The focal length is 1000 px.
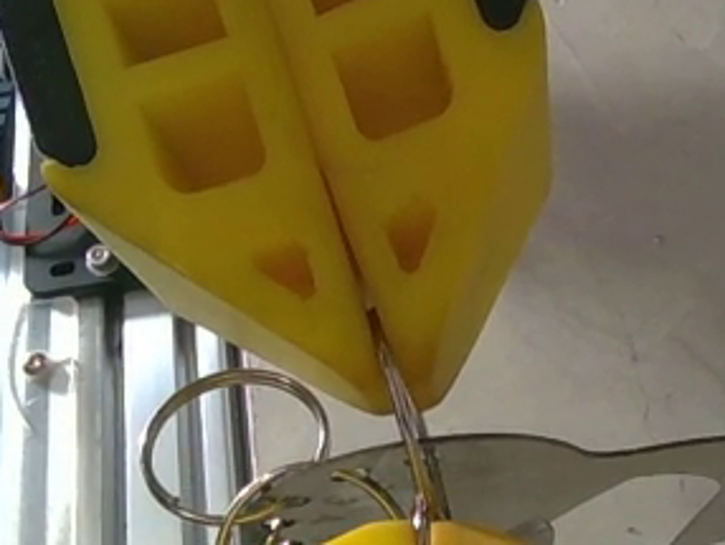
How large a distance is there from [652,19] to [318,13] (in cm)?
40.0

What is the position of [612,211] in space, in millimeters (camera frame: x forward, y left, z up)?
(414, -105, 26)

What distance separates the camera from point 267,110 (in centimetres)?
9.3

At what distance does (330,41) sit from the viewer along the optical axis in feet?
0.304

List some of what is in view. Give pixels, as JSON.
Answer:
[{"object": "thin keyring", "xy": [401, 414]}]

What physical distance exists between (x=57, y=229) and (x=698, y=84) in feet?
0.948

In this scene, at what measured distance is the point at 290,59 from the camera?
9.4cm

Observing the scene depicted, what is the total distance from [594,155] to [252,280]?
35.5cm

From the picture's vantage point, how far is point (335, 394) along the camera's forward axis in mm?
104

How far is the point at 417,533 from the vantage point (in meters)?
0.090

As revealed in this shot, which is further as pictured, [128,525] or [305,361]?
[128,525]

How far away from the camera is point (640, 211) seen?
1.353ft

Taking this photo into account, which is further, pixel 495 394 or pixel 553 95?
pixel 553 95

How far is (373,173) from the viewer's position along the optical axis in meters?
0.092

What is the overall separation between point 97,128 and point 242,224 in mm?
16

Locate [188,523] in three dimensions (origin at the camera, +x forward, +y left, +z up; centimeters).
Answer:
(37.3, 6.3, -9.1)

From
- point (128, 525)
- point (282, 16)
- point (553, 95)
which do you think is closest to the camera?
point (282, 16)

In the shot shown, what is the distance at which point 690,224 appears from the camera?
0.406m
